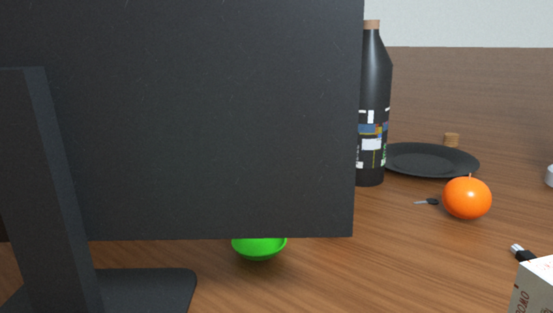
the plate at x=429, y=160 distance to camera ... 32.3 inches
the key at x=428, y=201 distance to camera ... 24.9 inches
the plug at x=522, y=253 distance to camera ... 18.4 inches
the surface at x=272, y=49 distance to camera ... 11.3 inches
